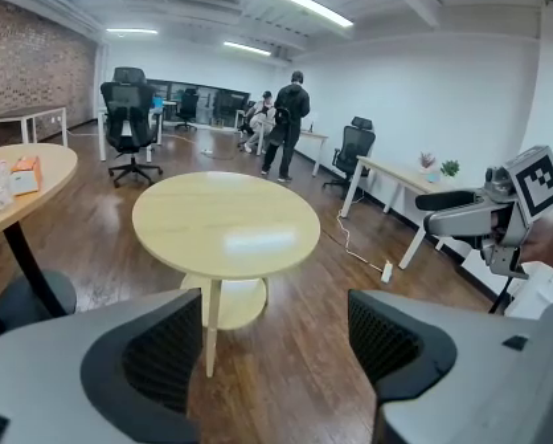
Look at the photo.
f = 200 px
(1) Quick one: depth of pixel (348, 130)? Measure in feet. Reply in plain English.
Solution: Measured from the camera, pixel (348, 130) is 9.2 feet away.
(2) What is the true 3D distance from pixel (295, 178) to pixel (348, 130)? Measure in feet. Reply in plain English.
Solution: Taking depth into account, pixel (295, 178) and pixel (348, 130) are 3.8 feet apart.
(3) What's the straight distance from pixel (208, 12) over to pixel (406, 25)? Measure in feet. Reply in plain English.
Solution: Going straight from pixel (208, 12) to pixel (406, 25) covers 11.2 feet.
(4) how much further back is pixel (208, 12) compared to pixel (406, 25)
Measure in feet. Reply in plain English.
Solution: Pixel (208, 12) is farther from the camera than pixel (406, 25) by 2.2 feet.
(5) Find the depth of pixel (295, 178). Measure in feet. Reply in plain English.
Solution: The estimated depth of pixel (295, 178) from the camera is 10.7 feet.
